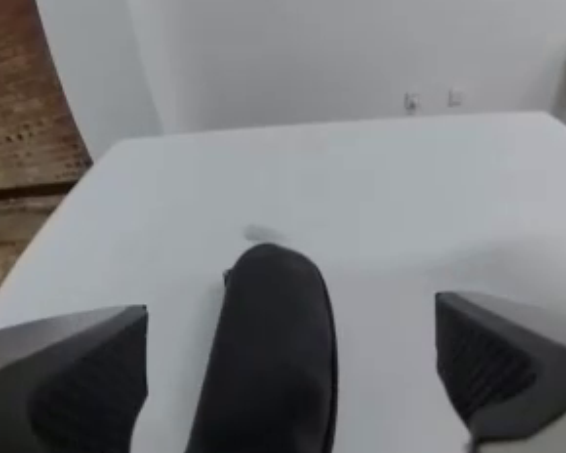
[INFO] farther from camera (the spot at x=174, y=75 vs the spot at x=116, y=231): the spot at x=174, y=75
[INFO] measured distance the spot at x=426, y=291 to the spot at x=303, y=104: 1176 mm
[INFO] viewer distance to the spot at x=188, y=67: 1074 mm
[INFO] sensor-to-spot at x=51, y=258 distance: 311 mm
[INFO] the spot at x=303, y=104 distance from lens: 1258 mm
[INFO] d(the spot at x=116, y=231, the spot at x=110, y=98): 919 mm
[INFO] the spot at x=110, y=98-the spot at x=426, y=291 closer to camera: the spot at x=426, y=291
